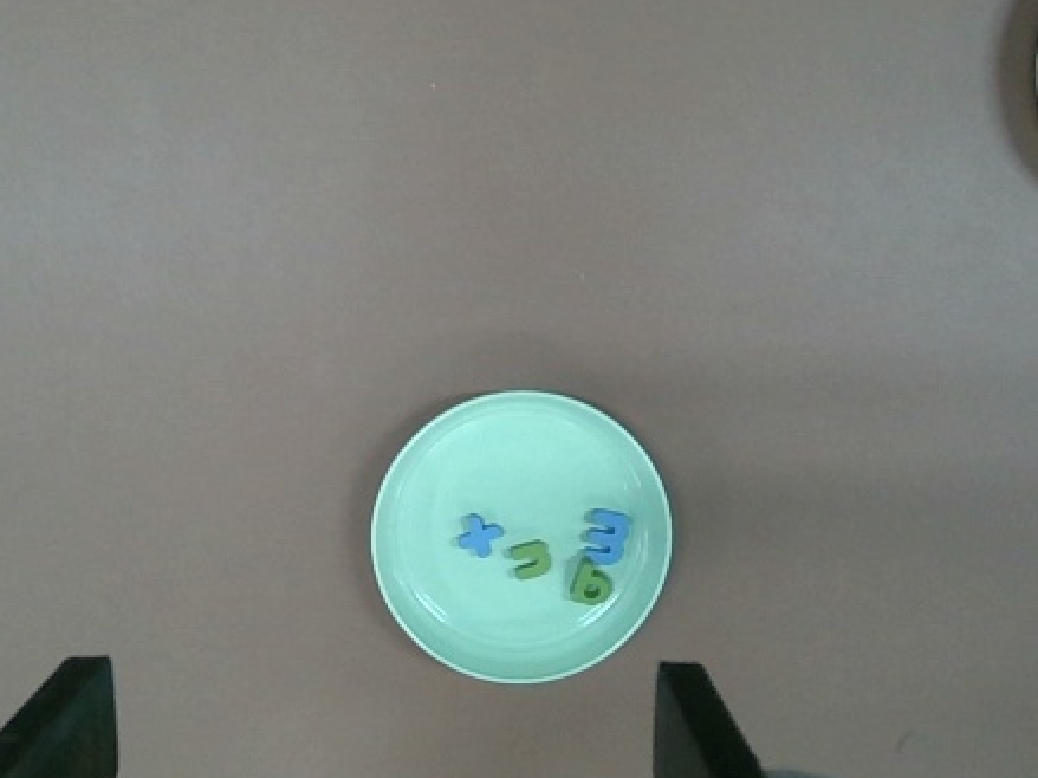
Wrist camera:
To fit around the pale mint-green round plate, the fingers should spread 7.8 in.
